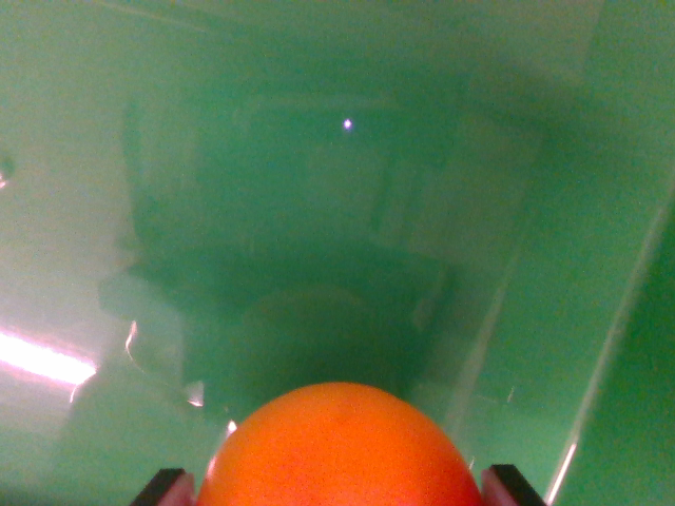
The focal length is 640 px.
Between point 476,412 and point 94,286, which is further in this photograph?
point 476,412

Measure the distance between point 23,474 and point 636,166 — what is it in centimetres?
18.5

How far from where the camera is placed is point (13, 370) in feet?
0.55

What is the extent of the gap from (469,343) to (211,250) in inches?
3.01

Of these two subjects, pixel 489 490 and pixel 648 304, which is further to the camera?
pixel 648 304

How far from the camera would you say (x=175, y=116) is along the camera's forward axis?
0.525 ft

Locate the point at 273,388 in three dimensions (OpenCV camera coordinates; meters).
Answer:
(-0.019, 0.036, 0.178)

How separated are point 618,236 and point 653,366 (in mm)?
36

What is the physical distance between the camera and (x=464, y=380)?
185 millimetres

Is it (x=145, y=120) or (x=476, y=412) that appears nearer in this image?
(x=145, y=120)

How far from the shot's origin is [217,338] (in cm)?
17.3

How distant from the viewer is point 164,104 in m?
0.16

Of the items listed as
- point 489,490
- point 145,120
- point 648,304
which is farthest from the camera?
point 648,304

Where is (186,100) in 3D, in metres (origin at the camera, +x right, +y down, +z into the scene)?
(-0.038, -0.039, 0.159)

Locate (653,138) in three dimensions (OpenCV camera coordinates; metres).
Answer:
(0.084, -0.033, 0.176)

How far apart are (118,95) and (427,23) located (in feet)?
0.26

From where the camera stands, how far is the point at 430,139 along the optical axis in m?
0.17

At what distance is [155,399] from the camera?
0.573ft

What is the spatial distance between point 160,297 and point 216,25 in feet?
0.23

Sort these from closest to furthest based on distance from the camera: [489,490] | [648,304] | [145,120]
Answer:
[489,490], [145,120], [648,304]

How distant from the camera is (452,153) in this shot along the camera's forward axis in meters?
0.17

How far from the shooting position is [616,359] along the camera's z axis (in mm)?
186
